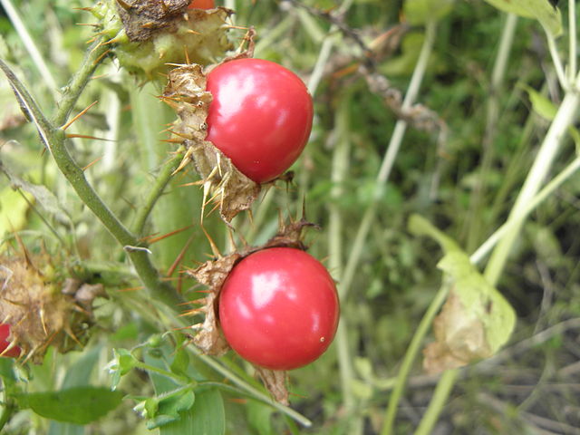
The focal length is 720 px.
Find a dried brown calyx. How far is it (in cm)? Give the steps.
Pixel: (209, 302)
Opposite edges: (222, 354), (280, 220)
Span in pixels = √((280 − 222)² + (354 − 220)²) = 146 px
True span ≈ 2.2 cm
Depth = focal length × true span ÷ span in pixels = 720 × 2.2 ÷ 146 = 10.8 cm
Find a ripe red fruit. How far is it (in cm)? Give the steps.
Pixel: (258, 116)
Opposite edges: (239, 59), (278, 175)
Span in pixels = √((278 − 239)² + (175 − 59)²) = 122 px
True span ≈ 1.7 cm
Depth = focal length × true span ÷ span in pixels = 720 × 1.7 ÷ 122 = 10.0 cm
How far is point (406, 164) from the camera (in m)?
0.22
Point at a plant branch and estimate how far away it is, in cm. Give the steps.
Pixel: (388, 163)
Opposite edges: (342, 296), (434, 24)
Span in pixels = √((434 − 342)² + (296 − 24)²) = 287 px
True span ≈ 7.4 cm
Depth = focal length × true span ÷ span in pixels = 720 × 7.4 ÷ 287 = 18.6 cm
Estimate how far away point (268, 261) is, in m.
0.11
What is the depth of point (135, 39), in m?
0.10
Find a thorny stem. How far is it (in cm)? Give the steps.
Pixel: (111, 222)
Opposite edges: (52, 135), (173, 305)
Span in pixels = √((173 − 52)² + (305 − 135)²) = 209 px
True span ≈ 3.0 cm
Depth = focal length × true span ÷ span in pixels = 720 × 3.0 ÷ 209 = 10.3 cm
